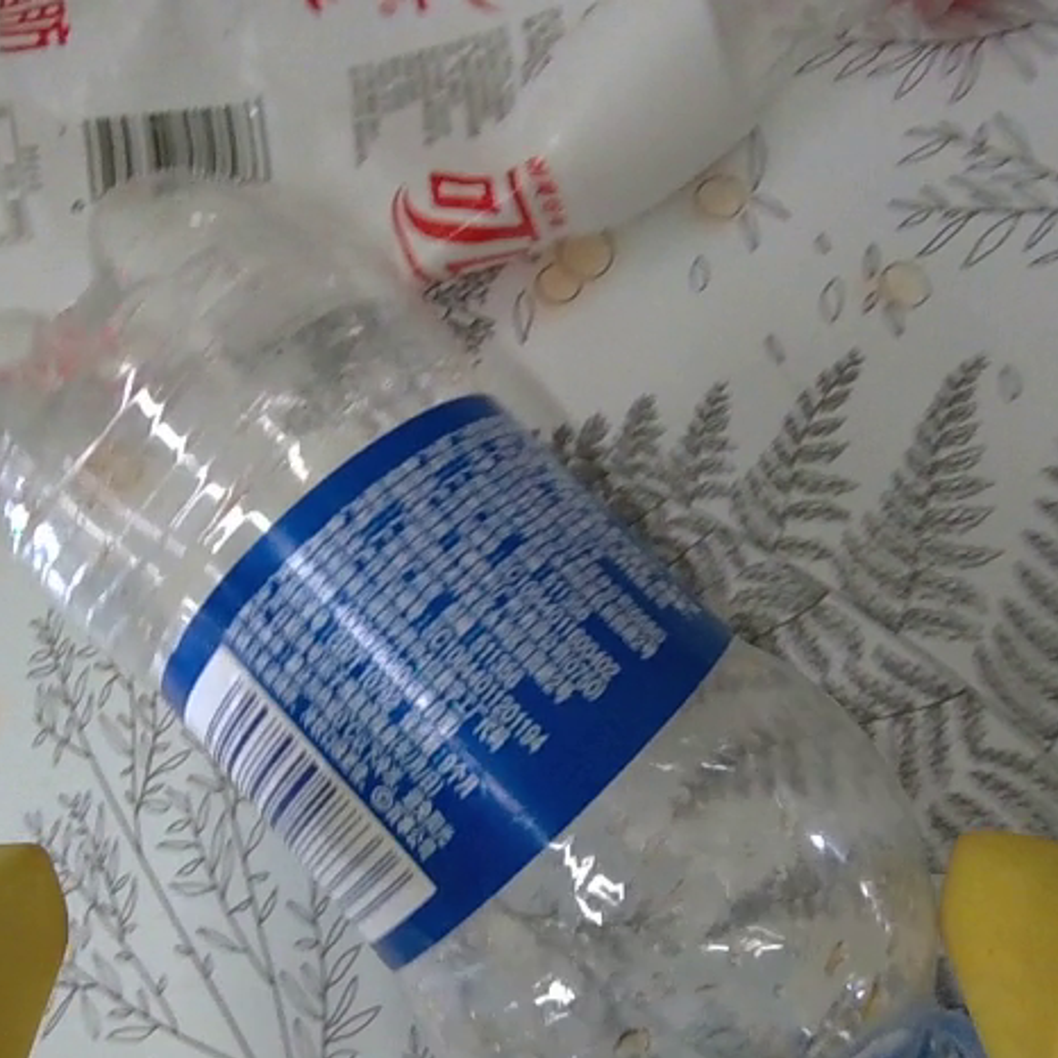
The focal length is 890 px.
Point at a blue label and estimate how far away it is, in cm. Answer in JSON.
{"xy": [448, 648], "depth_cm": 8.4}
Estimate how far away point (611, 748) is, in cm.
8.1
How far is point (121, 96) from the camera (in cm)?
14.9
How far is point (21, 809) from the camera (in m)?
0.163
